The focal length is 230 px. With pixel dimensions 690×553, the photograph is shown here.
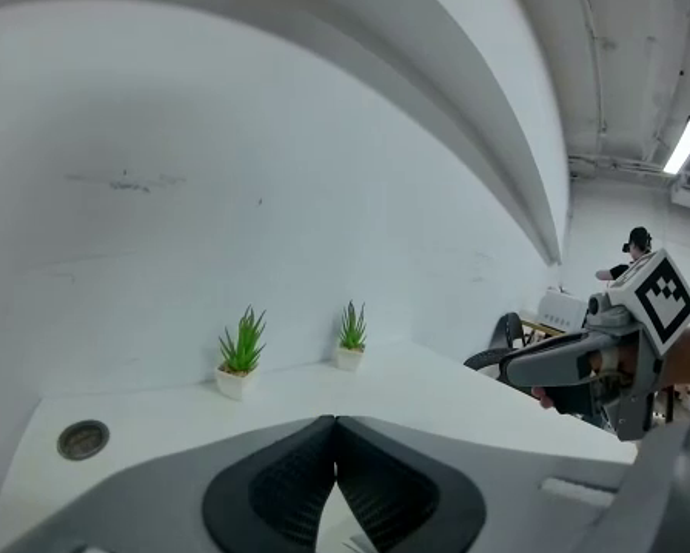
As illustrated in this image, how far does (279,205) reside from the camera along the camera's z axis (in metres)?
0.352

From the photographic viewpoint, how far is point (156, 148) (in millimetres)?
230

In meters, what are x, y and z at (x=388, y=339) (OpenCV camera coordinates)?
(0.117, 0.165, 0.590)

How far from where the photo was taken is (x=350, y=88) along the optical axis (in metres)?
0.391

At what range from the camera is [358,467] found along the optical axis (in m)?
0.071

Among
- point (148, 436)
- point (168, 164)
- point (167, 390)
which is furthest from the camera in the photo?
point (167, 390)

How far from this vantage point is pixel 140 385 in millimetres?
247

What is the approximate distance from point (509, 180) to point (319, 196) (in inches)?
44.22

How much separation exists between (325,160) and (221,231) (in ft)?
0.701

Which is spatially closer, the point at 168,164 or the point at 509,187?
the point at 168,164

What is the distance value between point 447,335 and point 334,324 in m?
0.563

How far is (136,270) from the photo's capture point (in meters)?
0.237

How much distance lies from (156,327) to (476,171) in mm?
1001

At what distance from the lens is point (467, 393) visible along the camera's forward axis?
0.401m

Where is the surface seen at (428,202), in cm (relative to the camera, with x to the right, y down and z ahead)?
(22.2, -19.9, 59.7)

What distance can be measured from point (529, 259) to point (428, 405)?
1.929m

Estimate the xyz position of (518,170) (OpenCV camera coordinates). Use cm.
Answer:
(78.8, -50.3, 90.2)

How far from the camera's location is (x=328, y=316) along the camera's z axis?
448 mm

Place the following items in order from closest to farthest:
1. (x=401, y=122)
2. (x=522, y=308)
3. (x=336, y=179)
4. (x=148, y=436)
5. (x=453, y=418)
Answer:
1. (x=148, y=436)
2. (x=453, y=418)
3. (x=336, y=179)
4. (x=401, y=122)
5. (x=522, y=308)

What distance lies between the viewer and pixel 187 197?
267 millimetres

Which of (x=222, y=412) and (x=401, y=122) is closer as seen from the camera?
(x=222, y=412)

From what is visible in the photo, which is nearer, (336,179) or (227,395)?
(227,395)

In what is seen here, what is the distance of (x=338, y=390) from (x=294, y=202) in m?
0.321
